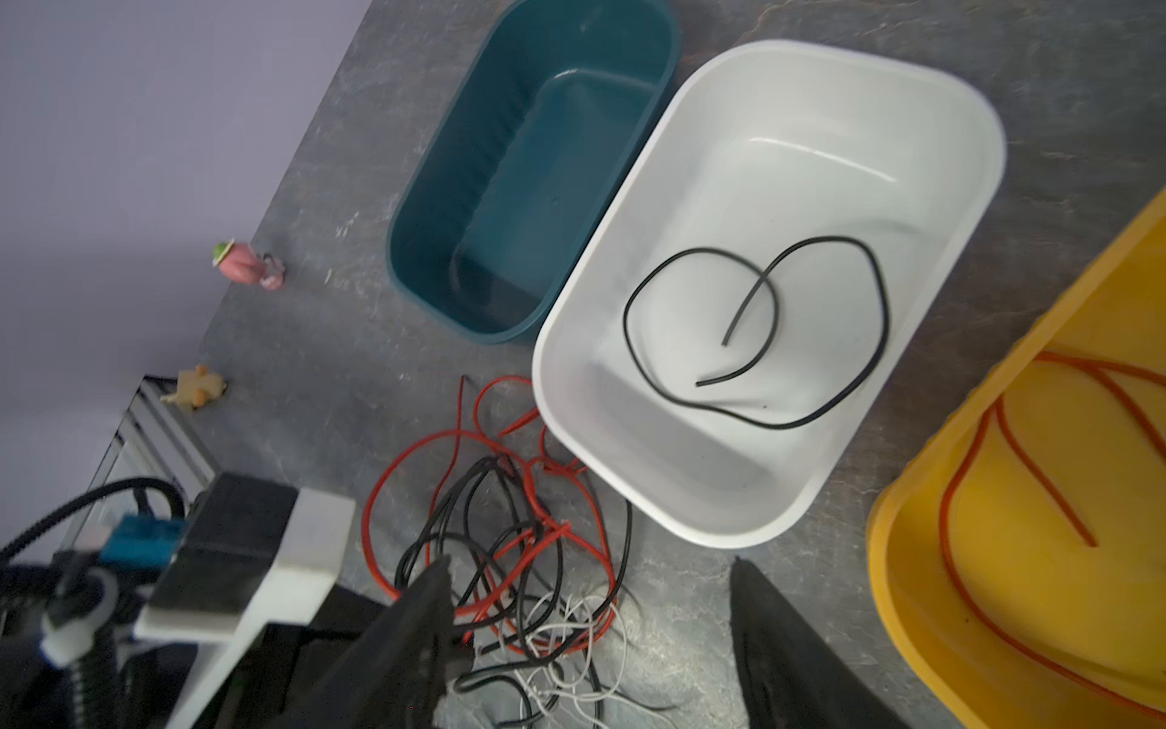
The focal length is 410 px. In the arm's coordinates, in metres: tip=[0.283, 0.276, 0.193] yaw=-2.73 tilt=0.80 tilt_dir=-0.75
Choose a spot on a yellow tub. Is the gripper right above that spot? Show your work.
Yellow tub: at (1075, 598)
Going straight down, the gripper lands at: (675, 518)
Error right in the picture ≈ 0.170 m
Error up in the picture ≈ -0.033 m
Picture right, in the arm's axes = (cos(yaw), sin(yaw)) = (cos(-2.73), sin(-2.73)) = (-0.916, -0.400)
Picture up, in the arm's axes = (-sin(yaw), cos(yaw)) = (0.400, -0.916)
Move = error right · picture right + error up · picture up = 0.170 · (-0.916, -0.400) + (-0.033) · (0.400, -0.916) = (-0.169, -0.038) m
Goal = tip + move = (0.283, 0.276) + (-0.169, -0.038) = (0.114, 0.238) m
Length of the move = √((-0.169)² + (-0.038)²) = 0.173 m
Lined up (within 0.02 m)? 0.173 ≥ 0.02, so no
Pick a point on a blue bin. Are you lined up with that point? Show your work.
Blue bin: at (560, 99)
Going straight down, the gripper lands at: (675, 518)
Error right in the picture ≈ -0.093 m
Error up in the picture ≈ 0.314 m
Picture right, in the arm's axes = (cos(yaw), sin(yaw)) = (cos(-2.73), sin(-2.73)) = (-0.916, -0.400)
Picture up, in the arm's axes = (-sin(yaw), cos(yaw)) = (0.400, -0.916)
Move = error right · picture right + error up · picture up = -0.093 · (-0.916, -0.400) + 0.314 · (0.400, -0.916) = (0.211, -0.250) m
Goal = tip + move = (0.283, 0.276) + (0.211, -0.250) = (0.494, 0.026) m
Length of the move = √(0.211² + (-0.250)²) = 0.327 m
Lined up (within 0.02 m)? 0.327 ≥ 0.02, so no
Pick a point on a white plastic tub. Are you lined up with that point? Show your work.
White plastic tub: at (803, 140)
Going straight down, the gripper lands at: (675, 518)
Error right in the picture ≈ 0.086 m
Error up in the picture ≈ 0.214 m
Picture right, in the arm's axes = (cos(yaw), sin(yaw)) = (cos(-2.73), sin(-2.73)) = (-0.916, -0.400)
Picture up, in the arm's axes = (-sin(yaw), cos(yaw)) = (0.400, -0.916)
Move = error right · picture right + error up · picture up = 0.086 · (-0.916, -0.400) + 0.214 · (0.400, -0.916) = (0.007, -0.230) m
Goal = tip + move = (0.283, 0.276) + (0.007, -0.230) = (0.290, 0.046) m
Length of the move = √(0.007² + (-0.230)²) = 0.230 m
Lined up (within 0.02 m)? 0.230 ≥ 0.02, so no
